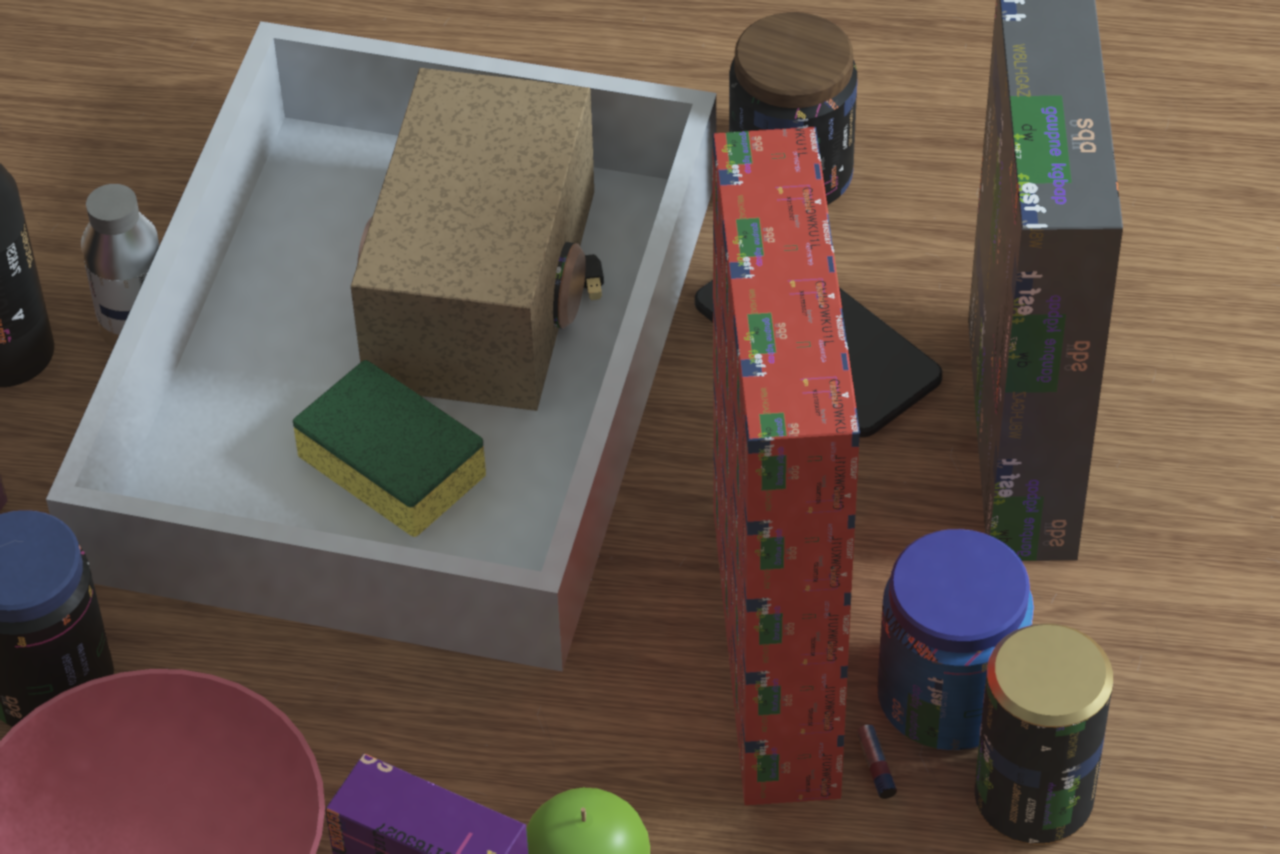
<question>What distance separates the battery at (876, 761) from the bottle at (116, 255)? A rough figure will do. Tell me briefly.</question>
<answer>My estimate is 0.6 meters.</answer>
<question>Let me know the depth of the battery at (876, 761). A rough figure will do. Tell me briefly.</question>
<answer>Somewhere near 1.8 meters.</answer>
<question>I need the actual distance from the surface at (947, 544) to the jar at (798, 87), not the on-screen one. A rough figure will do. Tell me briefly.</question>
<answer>They're about 0.4 meters apart.</answer>
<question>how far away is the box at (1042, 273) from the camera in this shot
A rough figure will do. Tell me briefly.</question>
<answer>Around 1.7 meters.</answer>
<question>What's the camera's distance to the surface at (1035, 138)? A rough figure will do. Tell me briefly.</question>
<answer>About 1.8 meters from the camera.</answer>
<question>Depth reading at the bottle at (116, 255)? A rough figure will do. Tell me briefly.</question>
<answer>I'd estimate 2.0 meters.</answer>
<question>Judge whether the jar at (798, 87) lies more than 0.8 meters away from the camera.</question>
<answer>yes</answer>
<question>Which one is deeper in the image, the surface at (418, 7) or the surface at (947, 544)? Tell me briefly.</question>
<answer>The surface at (418, 7) sits farther back.</answer>
